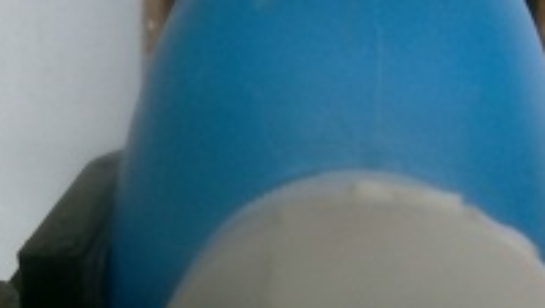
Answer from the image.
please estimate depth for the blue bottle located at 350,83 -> Somewhere near 80 millimeters.
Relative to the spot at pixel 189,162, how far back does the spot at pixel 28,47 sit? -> Something like 217 millimeters.
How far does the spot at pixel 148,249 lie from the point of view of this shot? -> Close to 82 millimeters.
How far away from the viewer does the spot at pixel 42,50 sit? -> Roughly 299 millimeters from the viewpoint.
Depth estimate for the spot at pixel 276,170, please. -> Roughly 77 millimeters.
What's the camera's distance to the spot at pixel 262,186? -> Approximately 77 millimeters.
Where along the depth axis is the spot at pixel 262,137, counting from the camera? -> 78 millimeters, roughly.
